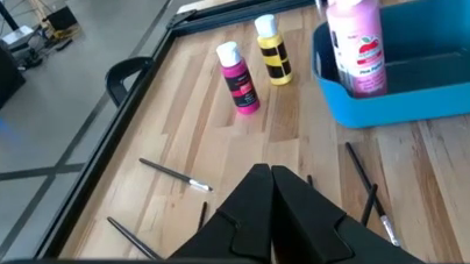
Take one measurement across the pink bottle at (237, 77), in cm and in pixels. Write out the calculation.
Real size ≈ 10.2 cm
Endpoints: (225, 43), (250, 113)
Apparent size = √((250 − 225)² + (113 − 43)²) = 74 px
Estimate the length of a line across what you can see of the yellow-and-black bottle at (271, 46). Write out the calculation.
Real size ≈ 10.3 cm
Endpoints: (261, 15), (284, 84)
Apparent size = √((284 − 261)² + (84 − 15)²) = 73 px
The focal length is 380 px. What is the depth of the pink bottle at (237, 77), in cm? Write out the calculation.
Depth = focal length × real size / apparent size = 380 × 10.2 / 74 = 52.4 cm
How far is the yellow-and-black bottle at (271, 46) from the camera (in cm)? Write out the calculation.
Depth = focal length × real size / apparent size = 380 × 10.3 / 73 = 53.6 cm
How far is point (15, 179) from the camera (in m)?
2.217
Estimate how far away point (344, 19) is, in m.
0.357
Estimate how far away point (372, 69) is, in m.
0.386
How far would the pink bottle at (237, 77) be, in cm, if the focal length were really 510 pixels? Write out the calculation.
Depth = focal length × real size / apparent size = 510 × 10.2 / 74 = 70.3 cm
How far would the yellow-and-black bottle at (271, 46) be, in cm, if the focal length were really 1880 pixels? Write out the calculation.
Depth = focal length × real size / apparent size = 1880 × 10.3 / 73 = 265.3 cm
